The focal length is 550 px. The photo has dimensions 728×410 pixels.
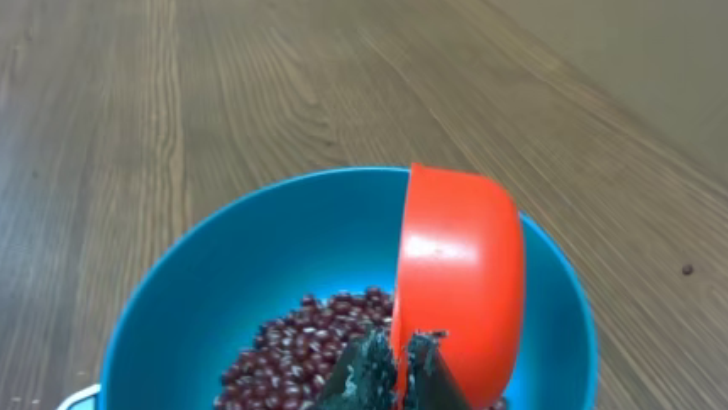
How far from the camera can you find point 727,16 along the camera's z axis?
34.8 centimetres

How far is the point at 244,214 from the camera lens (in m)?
0.25

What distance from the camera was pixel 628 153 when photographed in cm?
42.4

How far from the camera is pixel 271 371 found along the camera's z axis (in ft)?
0.81

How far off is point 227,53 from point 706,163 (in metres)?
0.48

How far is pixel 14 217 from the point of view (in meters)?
0.42

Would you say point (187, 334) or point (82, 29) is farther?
point (82, 29)

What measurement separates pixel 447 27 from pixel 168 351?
1.695ft

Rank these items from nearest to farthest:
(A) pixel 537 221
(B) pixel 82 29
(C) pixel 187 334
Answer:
(C) pixel 187 334 < (A) pixel 537 221 < (B) pixel 82 29

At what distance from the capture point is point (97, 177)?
449 mm

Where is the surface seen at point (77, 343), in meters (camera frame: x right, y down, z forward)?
(-0.161, 0.077, 0.329)

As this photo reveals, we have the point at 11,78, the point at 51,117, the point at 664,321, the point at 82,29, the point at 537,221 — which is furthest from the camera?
the point at 82,29

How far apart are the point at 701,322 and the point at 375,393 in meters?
0.30

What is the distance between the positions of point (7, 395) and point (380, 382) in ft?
1.00

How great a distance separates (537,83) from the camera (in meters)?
0.52

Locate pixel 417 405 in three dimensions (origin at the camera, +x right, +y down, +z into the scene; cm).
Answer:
(0.7, 2.5, 7.1)

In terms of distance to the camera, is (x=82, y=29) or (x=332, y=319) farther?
(x=82, y=29)

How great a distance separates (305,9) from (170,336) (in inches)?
22.04

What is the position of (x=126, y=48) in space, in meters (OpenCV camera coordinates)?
(-0.270, -0.180, 0.637)

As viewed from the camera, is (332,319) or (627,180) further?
(627,180)

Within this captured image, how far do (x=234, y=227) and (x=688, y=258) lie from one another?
0.915 ft

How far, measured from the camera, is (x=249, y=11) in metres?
0.71

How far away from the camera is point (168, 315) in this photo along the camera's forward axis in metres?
0.23
